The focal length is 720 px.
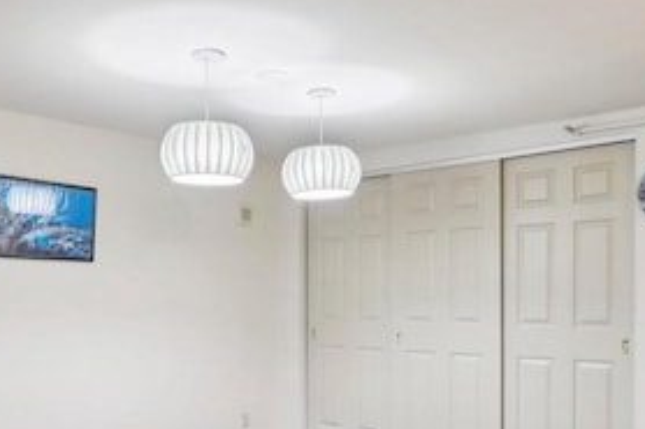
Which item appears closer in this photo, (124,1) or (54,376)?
(124,1)

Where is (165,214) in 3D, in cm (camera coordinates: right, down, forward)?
(-104, 0, 467)

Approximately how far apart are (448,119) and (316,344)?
1.99 metres

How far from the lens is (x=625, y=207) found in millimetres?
4269

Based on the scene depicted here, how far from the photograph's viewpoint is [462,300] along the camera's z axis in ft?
15.5

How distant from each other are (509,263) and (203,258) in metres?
1.98

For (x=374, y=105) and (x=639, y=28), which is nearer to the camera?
(x=639, y=28)

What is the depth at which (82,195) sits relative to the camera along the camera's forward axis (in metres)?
4.14

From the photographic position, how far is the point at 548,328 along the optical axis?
4.42m

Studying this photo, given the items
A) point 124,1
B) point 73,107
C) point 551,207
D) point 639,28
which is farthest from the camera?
point 551,207

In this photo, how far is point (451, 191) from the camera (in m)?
4.86

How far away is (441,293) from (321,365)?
1.13m

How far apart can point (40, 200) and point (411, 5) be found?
7.72 feet

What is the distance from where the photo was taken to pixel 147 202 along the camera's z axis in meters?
4.56

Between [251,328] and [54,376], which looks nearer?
[54,376]

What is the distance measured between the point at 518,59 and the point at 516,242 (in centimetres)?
157

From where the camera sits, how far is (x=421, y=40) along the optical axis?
9.85 feet

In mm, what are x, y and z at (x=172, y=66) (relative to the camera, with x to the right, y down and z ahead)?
(-659, -635, 3153)

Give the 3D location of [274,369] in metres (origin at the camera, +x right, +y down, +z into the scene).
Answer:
(-0.37, 1.20, 5.41)

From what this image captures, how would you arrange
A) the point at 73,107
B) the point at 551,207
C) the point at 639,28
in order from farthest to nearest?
the point at 551,207 > the point at 73,107 > the point at 639,28

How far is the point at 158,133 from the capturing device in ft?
14.6

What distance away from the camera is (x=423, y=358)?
4852mm

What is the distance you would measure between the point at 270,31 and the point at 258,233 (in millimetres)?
2693
